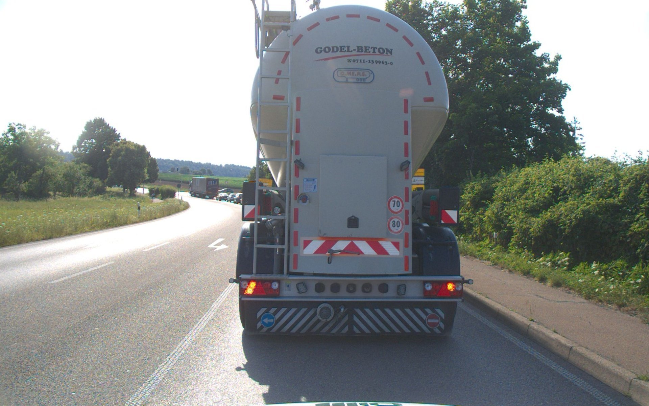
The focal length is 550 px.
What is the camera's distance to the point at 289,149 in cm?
665

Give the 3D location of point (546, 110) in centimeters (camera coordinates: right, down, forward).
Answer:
(1123, -442, 2824)

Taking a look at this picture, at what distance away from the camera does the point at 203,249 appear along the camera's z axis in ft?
53.5

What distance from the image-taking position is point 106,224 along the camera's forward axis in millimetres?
25865

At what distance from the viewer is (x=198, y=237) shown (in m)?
21.4

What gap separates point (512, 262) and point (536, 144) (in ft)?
51.1

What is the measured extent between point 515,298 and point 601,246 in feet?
10.7

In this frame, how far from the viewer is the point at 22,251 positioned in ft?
48.4

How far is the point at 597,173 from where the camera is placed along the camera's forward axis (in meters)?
11.3

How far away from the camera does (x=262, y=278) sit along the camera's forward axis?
5936mm

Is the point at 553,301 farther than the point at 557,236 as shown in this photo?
No

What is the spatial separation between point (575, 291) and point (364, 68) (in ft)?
17.7

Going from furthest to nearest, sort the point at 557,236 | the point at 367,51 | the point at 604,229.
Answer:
the point at 557,236 → the point at 604,229 → the point at 367,51

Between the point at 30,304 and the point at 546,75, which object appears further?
the point at 546,75

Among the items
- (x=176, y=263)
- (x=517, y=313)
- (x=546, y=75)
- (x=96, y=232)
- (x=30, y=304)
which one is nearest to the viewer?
(x=517, y=313)

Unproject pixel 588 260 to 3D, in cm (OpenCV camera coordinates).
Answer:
(492, 110, 1038)

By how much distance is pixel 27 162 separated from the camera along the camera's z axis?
72.5 meters

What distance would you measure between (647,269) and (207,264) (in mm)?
8994

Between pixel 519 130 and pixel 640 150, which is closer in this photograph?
pixel 640 150

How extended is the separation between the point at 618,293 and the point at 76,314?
754cm

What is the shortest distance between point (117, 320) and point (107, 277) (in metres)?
3.90

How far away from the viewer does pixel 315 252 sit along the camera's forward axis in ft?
19.2

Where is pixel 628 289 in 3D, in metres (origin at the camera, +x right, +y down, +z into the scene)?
(4.50, 1.30, 8.23)
